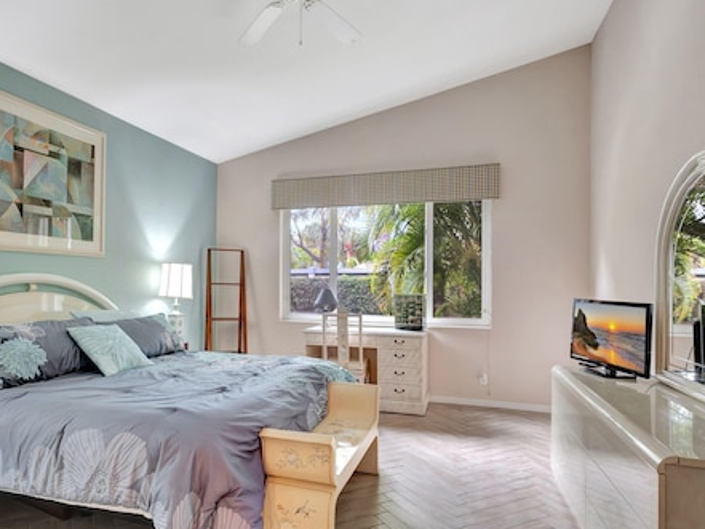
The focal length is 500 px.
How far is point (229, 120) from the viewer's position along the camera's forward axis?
4367 mm

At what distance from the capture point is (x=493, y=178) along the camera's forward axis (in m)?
4.64

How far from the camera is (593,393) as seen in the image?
7.74 ft

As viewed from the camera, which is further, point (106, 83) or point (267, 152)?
point (267, 152)

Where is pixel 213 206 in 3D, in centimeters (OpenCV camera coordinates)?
(-151, -62, 533)

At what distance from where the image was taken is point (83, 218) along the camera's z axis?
351 cm

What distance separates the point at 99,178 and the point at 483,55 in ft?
10.4

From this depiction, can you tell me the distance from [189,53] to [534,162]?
3005 millimetres

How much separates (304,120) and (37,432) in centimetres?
357

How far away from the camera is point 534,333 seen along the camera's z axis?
4.57m

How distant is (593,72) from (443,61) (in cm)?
127

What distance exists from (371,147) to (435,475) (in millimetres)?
3113

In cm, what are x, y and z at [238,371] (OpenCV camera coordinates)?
(-67, 62, 286)

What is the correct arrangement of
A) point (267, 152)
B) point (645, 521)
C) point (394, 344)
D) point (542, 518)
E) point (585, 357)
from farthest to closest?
point (267, 152) > point (394, 344) > point (585, 357) > point (542, 518) > point (645, 521)

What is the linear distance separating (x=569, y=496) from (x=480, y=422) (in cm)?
151

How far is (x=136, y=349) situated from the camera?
9.84 ft

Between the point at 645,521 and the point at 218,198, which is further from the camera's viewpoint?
the point at 218,198

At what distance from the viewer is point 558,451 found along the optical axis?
116 inches

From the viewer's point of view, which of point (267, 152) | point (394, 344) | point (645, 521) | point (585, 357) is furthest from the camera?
point (267, 152)

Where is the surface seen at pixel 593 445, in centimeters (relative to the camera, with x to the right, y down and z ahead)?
(100, 76, 221)

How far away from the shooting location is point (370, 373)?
486cm

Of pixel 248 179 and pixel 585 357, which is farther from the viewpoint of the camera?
pixel 248 179

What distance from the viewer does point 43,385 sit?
92.4 inches
